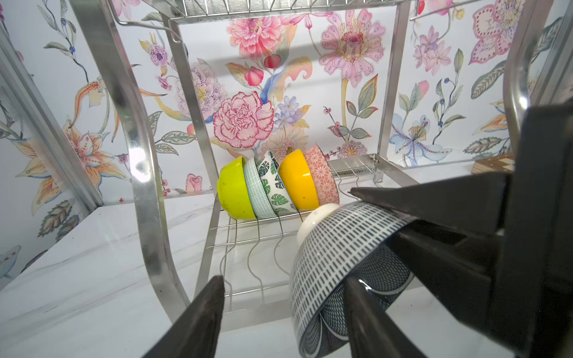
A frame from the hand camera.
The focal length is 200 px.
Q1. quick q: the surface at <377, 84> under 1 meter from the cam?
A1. yes

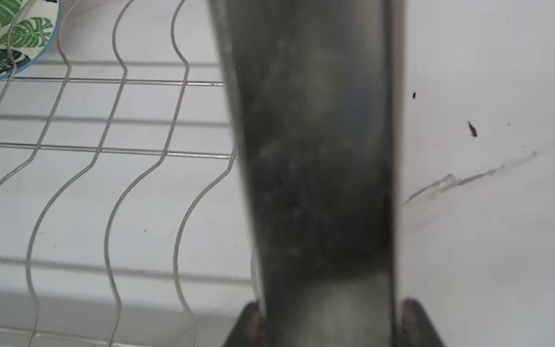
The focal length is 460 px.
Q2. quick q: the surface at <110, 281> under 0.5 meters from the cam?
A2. yes

